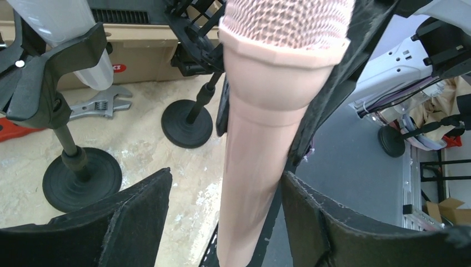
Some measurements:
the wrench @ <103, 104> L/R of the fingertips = Left.
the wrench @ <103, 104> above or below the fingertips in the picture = Above.
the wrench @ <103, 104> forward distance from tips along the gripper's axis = 25.7 cm.
